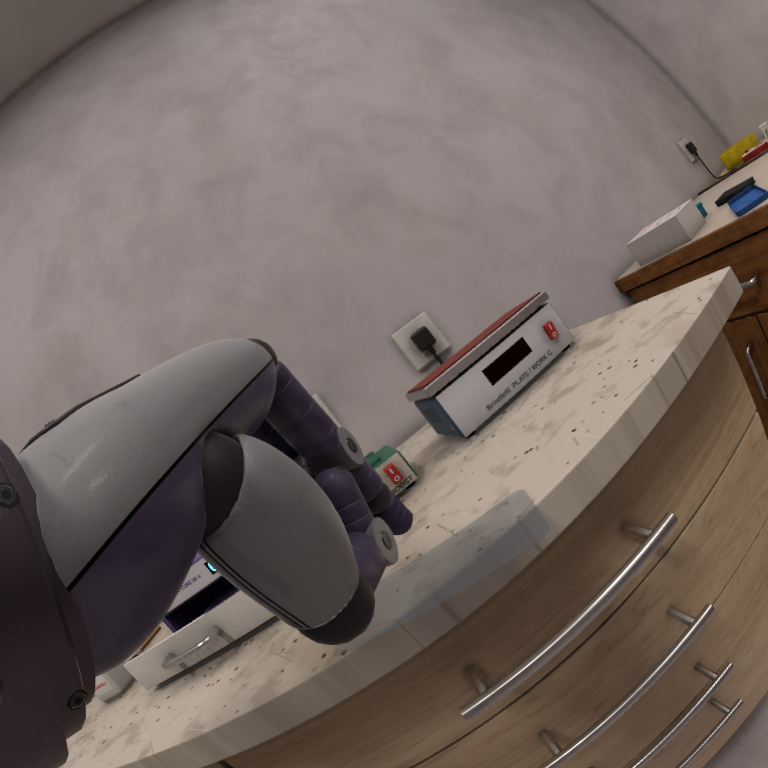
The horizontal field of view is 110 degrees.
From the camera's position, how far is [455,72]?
0.847 meters

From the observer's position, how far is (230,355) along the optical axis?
0.105 metres

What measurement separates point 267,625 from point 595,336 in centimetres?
47.1

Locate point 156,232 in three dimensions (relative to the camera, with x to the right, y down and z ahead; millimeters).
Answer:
(-489, -325, 719)

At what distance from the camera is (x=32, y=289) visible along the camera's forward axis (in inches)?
26.34

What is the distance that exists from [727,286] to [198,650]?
57.1 centimetres

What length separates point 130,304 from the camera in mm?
701

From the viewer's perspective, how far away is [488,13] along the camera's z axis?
0.901 meters

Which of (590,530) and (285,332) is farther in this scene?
(285,332)

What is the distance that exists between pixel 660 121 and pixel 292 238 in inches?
52.22

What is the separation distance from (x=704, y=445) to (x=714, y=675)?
0.255 metres

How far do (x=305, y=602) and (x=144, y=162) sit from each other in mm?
1026

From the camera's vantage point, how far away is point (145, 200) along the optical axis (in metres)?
0.721

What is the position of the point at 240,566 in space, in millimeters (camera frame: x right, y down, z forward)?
(-31, 39, 75)

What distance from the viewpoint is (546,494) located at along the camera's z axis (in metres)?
0.219

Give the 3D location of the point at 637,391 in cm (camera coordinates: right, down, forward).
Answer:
(17.4, 0.5, 23.6)

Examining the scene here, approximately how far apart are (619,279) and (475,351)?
62.7cm

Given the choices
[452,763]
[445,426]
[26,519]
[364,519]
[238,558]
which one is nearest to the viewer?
[26,519]

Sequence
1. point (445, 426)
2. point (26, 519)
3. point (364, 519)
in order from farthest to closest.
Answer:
point (445, 426) → point (364, 519) → point (26, 519)

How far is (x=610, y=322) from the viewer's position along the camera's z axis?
42.8 cm

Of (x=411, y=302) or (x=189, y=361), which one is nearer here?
(x=189, y=361)

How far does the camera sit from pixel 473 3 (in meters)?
0.900

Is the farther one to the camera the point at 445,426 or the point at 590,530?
the point at 445,426
